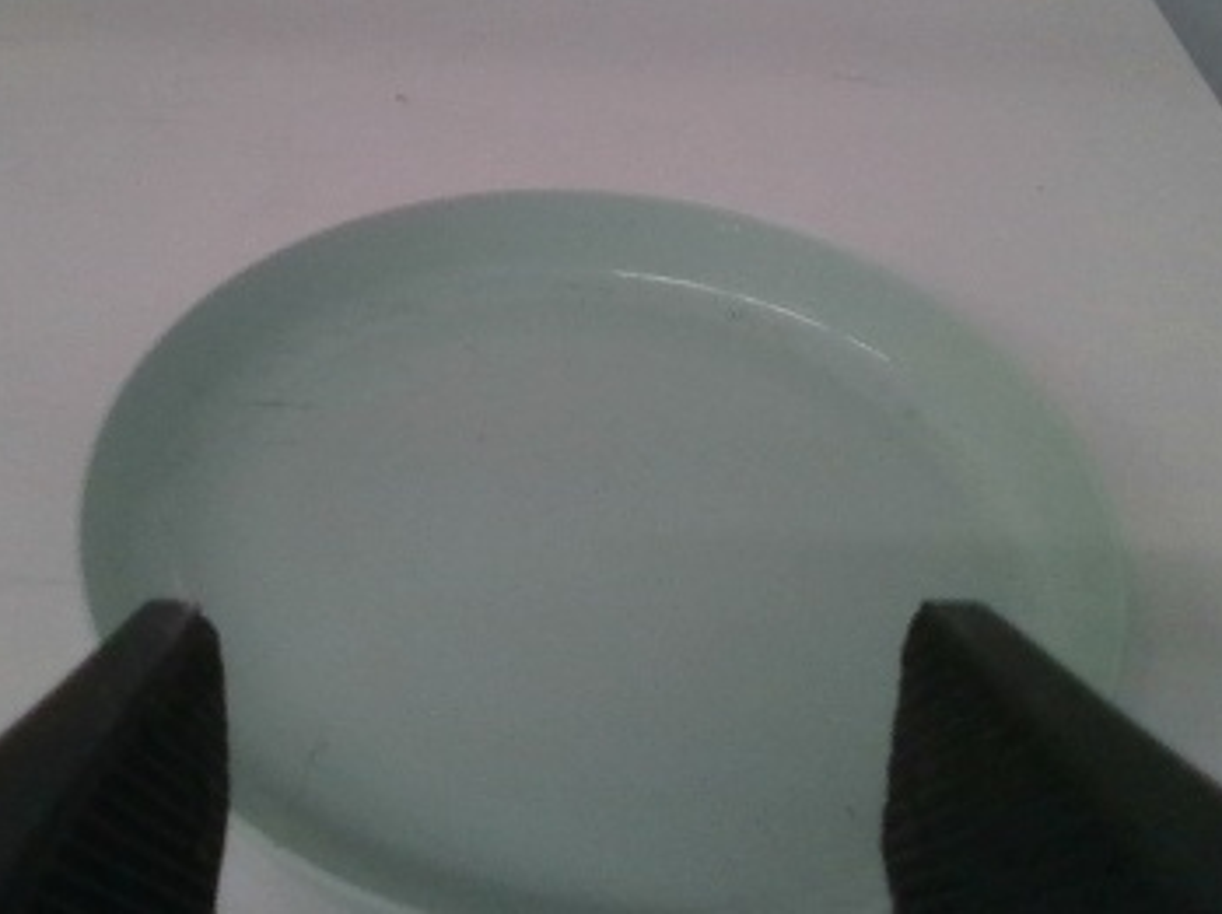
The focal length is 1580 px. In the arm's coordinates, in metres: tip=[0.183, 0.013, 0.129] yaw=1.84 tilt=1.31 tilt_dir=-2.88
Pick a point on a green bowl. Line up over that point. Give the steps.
Green bowl: pixel (589, 495)
Going straight down, the gripper lands: below the image
Offset right in the image ≈ 0.017 m
Offset up in the image ≈ 0.153 m
Image right, in the arm's axes = (cos(yaw), sin(yaw)) = (cos(1.84), sin(1.84)) = (-0.266, 0.964)
Image up, in the arm's axes = (-sin(yaw), cos(yaw)) = (-0.964, -0.266)
Move = offset right × image right + offset up × image up = 0.017 × (-0.266, 0.964) + 0.153 × (-0.964, -0.266) = (-0.152, -0.024) m
Goal = tip + move = (0.183, 0.013) + (-0.152, -0.024) = (0.031, -0.011) m
Distance to move = √((-0.152)² + (-0.024)²) = 0.154 m
Lined up before moving (within 0.02 m)? 0.154 ≥ 0.02, so no
